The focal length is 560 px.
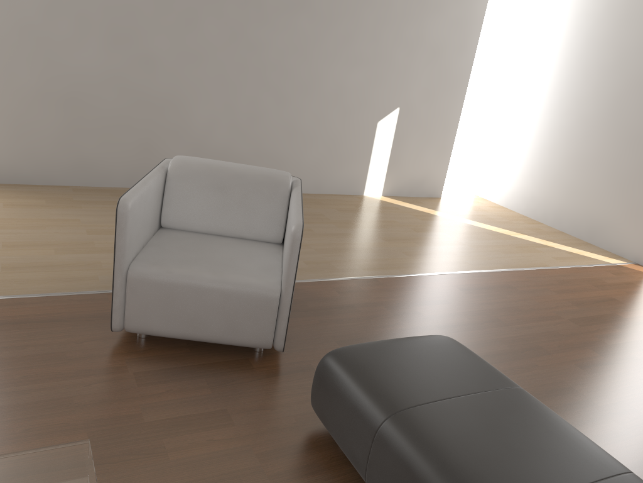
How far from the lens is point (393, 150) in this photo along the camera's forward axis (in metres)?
5.82

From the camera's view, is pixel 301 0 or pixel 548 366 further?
pixel 301 0

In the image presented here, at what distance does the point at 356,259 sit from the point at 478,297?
2.84ft

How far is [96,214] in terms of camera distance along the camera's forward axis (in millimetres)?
3957

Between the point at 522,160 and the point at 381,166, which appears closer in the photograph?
the point at 381,166

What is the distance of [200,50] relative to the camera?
180 inches

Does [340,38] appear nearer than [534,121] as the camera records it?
Yes

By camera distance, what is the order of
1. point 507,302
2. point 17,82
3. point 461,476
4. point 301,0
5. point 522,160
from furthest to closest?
point 522,160, point 301,0, point 17,82, point 507,302, point 461,476

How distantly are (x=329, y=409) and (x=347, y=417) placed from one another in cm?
12

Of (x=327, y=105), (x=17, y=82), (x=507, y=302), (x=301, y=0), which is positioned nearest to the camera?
(x=507, y=302)

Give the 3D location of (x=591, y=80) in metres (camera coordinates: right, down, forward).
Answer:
(2.65, -1.58, 5.47)

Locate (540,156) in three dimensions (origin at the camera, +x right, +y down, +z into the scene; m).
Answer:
(2.36, -0.92, 5.99)

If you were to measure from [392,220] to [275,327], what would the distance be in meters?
2.83

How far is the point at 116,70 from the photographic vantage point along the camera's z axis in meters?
4.33

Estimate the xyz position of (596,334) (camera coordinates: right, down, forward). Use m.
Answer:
(1.68, 0.57, 3.40)

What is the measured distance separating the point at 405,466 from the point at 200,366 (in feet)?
3.61

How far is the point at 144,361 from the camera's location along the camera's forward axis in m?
2.34

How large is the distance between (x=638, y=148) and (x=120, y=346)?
477 centimetres

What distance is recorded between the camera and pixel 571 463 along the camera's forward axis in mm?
1603

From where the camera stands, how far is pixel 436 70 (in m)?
5.70

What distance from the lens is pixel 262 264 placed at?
2.57m

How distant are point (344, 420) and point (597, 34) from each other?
5102 millimetres

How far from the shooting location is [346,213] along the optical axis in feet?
16.6
